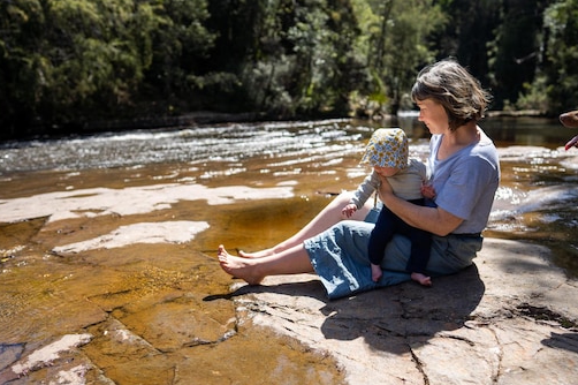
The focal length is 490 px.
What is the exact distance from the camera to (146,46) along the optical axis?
18.8 meters

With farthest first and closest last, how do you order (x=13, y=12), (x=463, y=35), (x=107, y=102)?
(x=463, y=35) > (x=107, y=102) > (x=13, y=12)

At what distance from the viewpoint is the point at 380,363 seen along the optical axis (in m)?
1.89

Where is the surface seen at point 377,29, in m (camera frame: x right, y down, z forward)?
(5.64, -10.42, 31.34)

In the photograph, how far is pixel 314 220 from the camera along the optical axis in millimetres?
2909

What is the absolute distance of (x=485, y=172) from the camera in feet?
7.67

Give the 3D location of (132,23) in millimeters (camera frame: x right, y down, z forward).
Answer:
(-5768, -6239, 18189)

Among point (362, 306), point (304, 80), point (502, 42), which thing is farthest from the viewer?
point (502, 42)

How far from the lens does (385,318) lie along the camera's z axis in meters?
2.24

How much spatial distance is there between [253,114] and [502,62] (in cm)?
2395

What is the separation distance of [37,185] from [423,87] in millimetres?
6246

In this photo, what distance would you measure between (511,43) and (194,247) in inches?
1515

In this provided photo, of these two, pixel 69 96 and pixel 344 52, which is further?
pixel 344 52

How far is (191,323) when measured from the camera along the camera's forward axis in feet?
7.50

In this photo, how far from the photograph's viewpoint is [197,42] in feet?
69.6

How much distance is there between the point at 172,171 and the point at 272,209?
3814mm

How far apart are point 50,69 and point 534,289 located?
52.4 ft

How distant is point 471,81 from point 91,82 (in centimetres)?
1634

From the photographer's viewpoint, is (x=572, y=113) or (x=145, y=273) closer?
(x=572, y=113)

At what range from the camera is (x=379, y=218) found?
8.43ft

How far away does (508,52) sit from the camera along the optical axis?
120 ft

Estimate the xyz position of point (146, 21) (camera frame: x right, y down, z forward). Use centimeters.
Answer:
(-535, -644, 1851)

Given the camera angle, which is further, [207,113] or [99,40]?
[207,113]
